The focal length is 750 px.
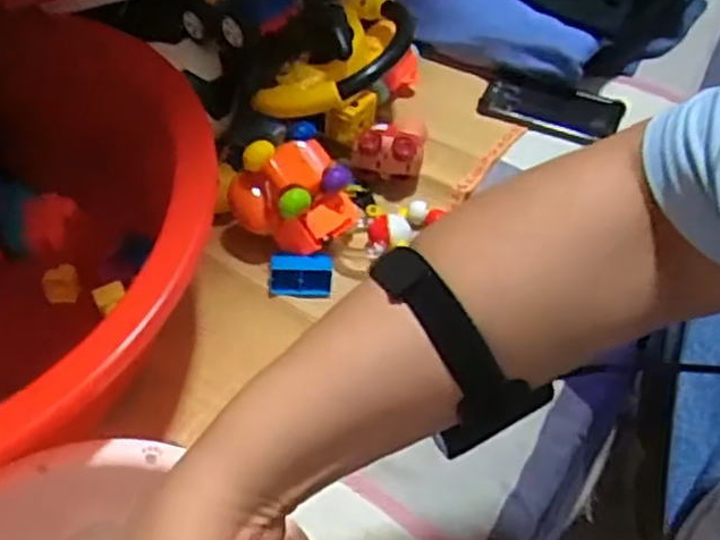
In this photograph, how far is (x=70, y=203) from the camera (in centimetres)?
74.6

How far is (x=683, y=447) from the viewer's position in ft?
2.097

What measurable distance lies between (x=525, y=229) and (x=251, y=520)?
7.24 inches

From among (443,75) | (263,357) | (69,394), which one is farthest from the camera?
(443,75)

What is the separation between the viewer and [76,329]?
2.324ft

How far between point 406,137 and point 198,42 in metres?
0.233

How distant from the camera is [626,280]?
0.358 m

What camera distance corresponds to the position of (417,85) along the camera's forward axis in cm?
87.4

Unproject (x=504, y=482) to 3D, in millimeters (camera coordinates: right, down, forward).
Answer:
(114, 175, 643)

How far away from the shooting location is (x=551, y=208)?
0.355 metres

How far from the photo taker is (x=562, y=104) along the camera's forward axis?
0.856 m

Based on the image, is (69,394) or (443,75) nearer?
(69,394)

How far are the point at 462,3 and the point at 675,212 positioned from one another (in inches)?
24.15

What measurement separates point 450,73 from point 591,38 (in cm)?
15.6

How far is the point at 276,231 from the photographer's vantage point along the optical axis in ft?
2.316

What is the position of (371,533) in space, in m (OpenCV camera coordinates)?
(0.005, 0.202, 0.585)

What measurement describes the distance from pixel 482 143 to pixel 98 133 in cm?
40.7

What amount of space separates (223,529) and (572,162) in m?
0.235

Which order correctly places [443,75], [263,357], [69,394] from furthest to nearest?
[443,75] > [263,357] > [69,394]

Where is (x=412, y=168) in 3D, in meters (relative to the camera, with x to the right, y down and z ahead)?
(0.048, -0.103, 0.769)

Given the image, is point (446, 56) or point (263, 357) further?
point (446, 56)

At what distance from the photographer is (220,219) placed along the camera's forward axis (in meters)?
0.770

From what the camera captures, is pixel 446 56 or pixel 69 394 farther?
pixel 446 56
